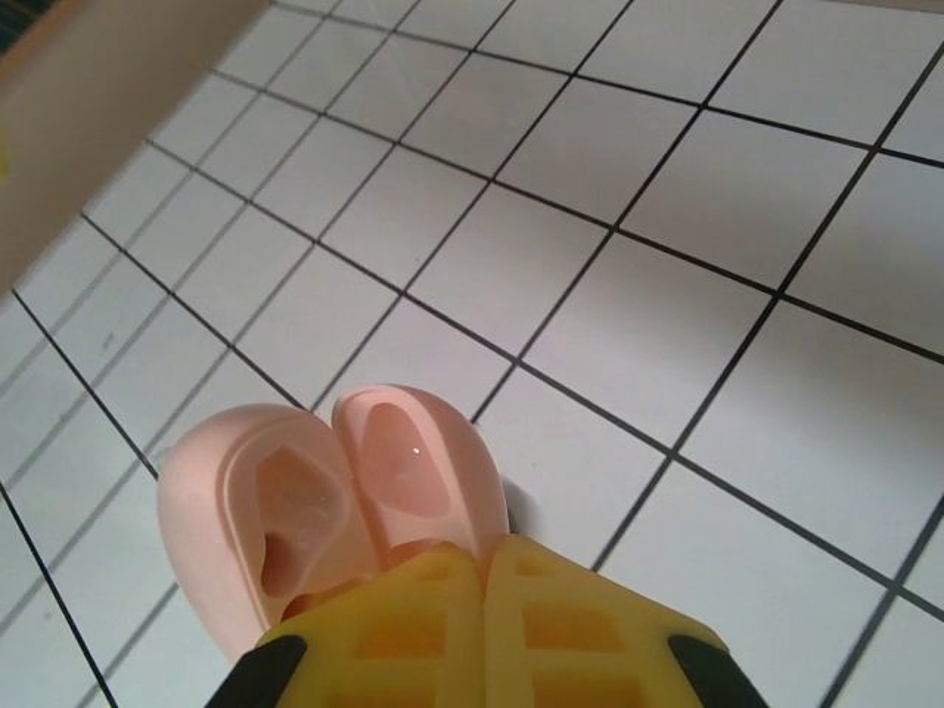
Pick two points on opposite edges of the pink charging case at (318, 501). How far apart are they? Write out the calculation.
Physical size ≈ 4.8 cm
Edges: (169, 558), (479, 440)
Size in pixels = √((479 - 169)² + (558 - 440)²) = 332 px
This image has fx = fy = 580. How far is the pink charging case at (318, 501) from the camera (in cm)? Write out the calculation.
Depth = focal length · physical size / size in pixels = 580 · 4.8 / 332 = 8.4 cm
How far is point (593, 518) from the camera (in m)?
0.285
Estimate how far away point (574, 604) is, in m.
0.070
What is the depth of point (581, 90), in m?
0.405
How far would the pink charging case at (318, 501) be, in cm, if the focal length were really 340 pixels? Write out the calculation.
Depth = focal length · physical size / size in pixels = 340 · 4.8 / 332 = 4.9 cm
